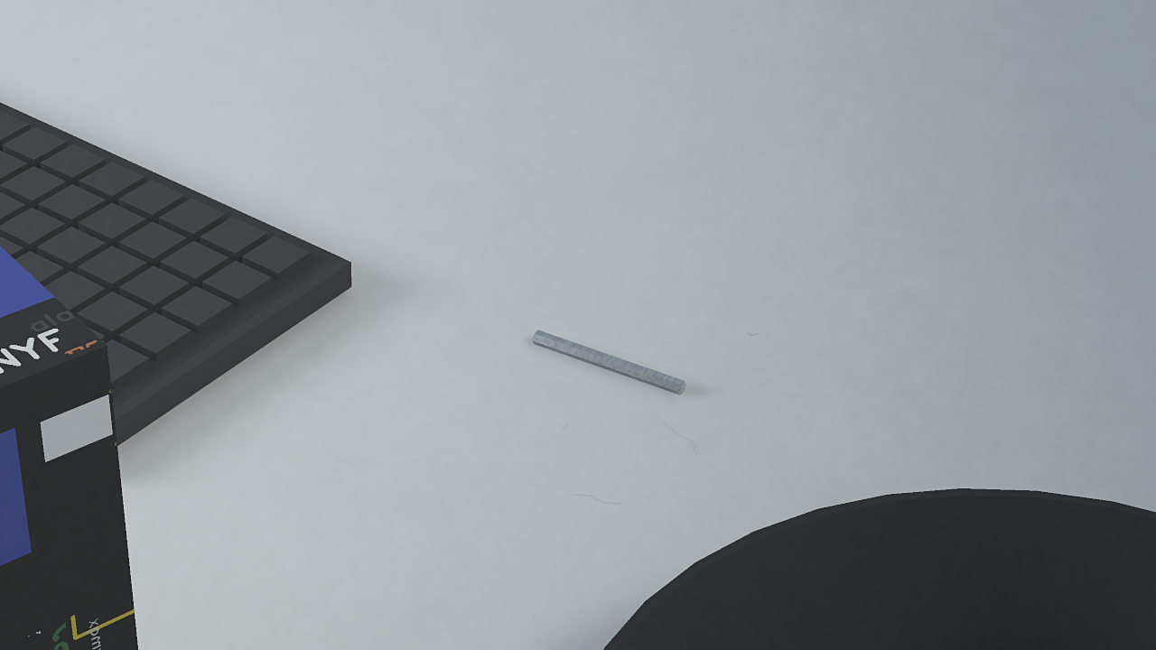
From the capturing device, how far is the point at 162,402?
2.517 feet

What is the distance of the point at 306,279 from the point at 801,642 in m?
0.231

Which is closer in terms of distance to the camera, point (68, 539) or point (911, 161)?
point (68, 539)

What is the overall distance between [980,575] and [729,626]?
76 mm

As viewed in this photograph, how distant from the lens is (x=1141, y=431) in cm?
78.0

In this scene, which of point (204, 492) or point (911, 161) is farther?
point (911, 161)

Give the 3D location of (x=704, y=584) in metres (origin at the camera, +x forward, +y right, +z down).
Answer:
(0.652, 0.034, 0.069)

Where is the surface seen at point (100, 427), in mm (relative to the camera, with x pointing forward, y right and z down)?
(533, -103, 22)

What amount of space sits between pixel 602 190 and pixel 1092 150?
0.187 m

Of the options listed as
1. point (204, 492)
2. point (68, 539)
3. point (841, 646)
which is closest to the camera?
point (68, 539)

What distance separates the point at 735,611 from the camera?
0.658 meters

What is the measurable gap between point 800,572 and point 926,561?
37 mm

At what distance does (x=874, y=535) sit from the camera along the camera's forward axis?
2.220 feet

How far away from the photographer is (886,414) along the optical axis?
0.784 meters

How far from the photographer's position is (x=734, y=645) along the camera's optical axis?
2.159ft

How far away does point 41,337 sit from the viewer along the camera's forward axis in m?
0.523

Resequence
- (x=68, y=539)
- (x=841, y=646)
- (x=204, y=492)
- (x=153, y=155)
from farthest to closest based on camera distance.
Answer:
(x=153, y=155), (x=204, y=492), (x=841, y=646), (x=68, y=539)

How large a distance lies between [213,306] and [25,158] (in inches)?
4.64

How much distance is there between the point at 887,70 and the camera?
0.966 meters

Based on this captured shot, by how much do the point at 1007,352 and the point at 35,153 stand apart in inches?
13.53

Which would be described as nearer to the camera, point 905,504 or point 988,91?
point 905,504

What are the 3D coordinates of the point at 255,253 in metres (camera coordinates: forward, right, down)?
(0.819, -0.107, -0.024)

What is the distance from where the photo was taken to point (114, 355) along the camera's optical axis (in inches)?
30.32
